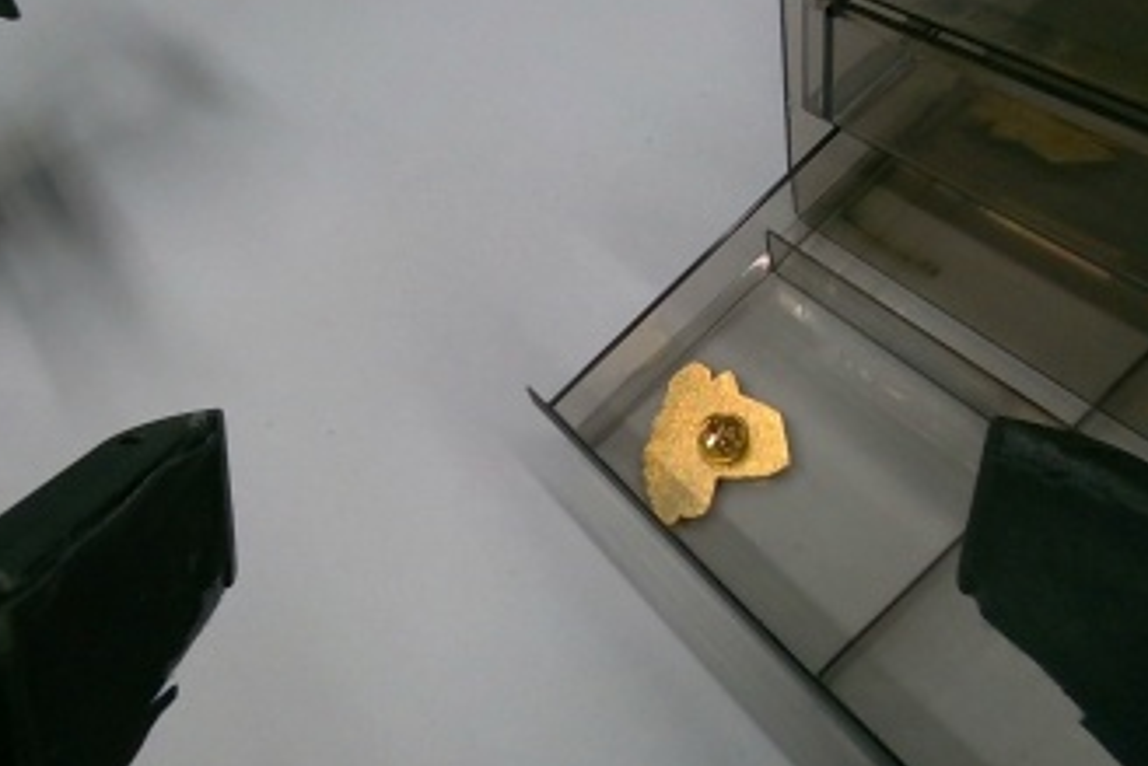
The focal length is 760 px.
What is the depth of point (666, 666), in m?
0.160
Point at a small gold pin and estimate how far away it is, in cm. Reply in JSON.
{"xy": [715, 438], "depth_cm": 17.2}
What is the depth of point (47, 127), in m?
0.355
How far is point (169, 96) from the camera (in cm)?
33.1
